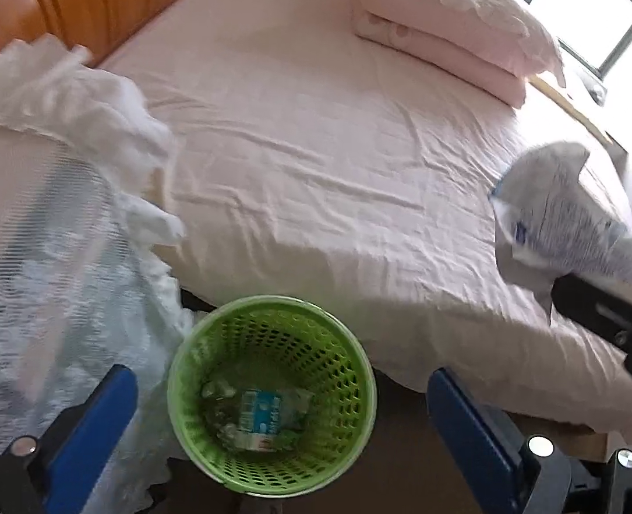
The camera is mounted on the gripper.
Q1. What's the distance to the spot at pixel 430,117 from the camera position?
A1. About 0.858 m.

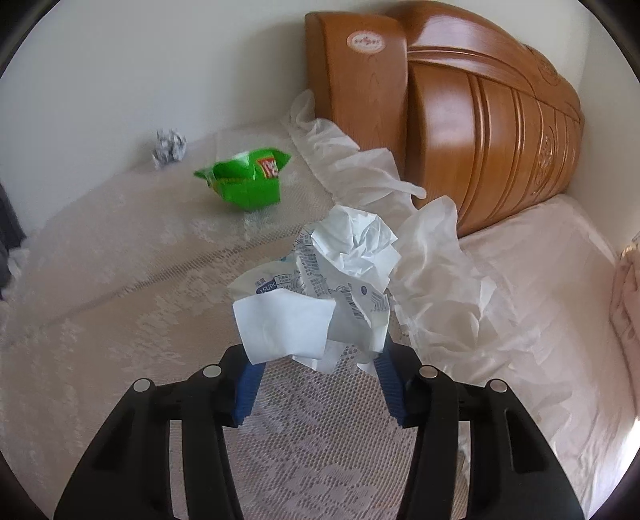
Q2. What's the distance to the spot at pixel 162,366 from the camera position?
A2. About 0.138 m.

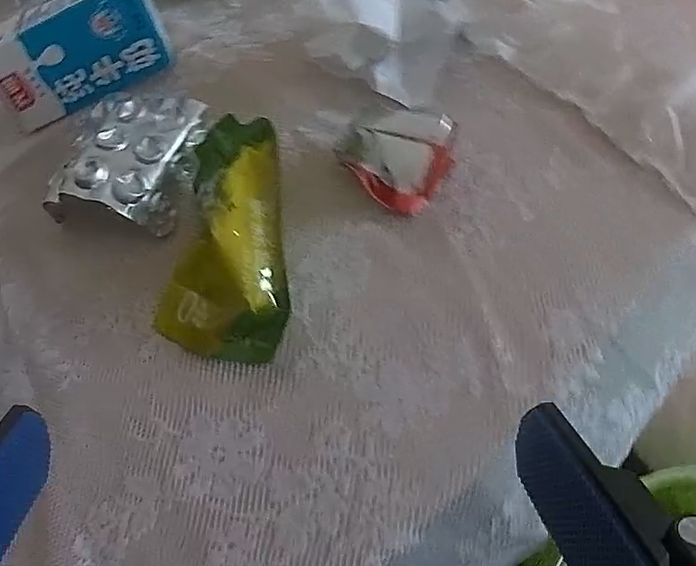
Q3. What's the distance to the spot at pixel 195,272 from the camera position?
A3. About 0.239 m.

